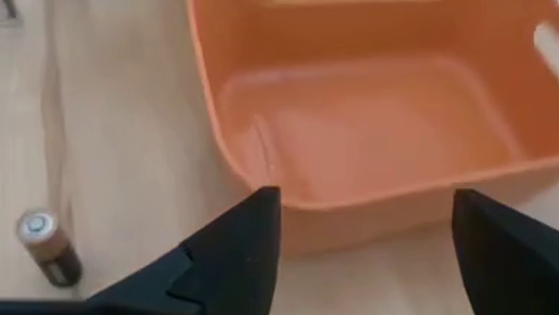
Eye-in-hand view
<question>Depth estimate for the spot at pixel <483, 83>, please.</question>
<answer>Depth: 29.6 cm.</answer>
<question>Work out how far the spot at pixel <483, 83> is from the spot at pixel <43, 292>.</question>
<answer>My estimate is 26.6 cm.</answer>
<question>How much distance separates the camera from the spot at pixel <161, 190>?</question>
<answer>Looks like 24.2 cm.</answer>
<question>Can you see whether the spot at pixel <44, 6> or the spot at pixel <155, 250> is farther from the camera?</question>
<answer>The spot at pixel <44, 6> is farther.</answer>
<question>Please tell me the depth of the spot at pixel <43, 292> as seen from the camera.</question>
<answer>I'd say 21.1 cm.</answer>
